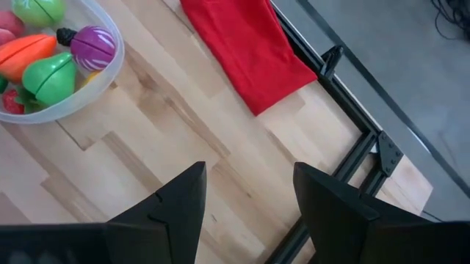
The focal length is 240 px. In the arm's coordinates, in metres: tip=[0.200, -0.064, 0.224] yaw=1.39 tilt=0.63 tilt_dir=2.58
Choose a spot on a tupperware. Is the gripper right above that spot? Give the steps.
Tupperware: pixel (70, 103)
Spot straight below the gripper: (196, 180)
Gap right in the image ≈ -0.150 m
Gap up in the image ≈ 0.082 m
Image right, in the arm's axes = (cos(yaw), sin(yaw)) = (cos(1.39), sin(1.39)) = (0.180, 0.984)
Image up, in the arm's axes = (-sin(yaw), cos(yaw)) = (-0.984, 0.180)
Move = gap right · image right + gap up · image up = -0.150 · (0.180, 0.984) + 0.082 · (-0.984, 0.180) = (-0.108, -0.133) m
Goal = tip + move = (0.200, -0.064) + (-0.108, -0.133) = (0.092, -0.197) m
Length of the move = √((-0.108)² + (-0.133)²) = 0.171 m
Lined up (within 0.02 m)? 0.171 ≥ 0.02, so no
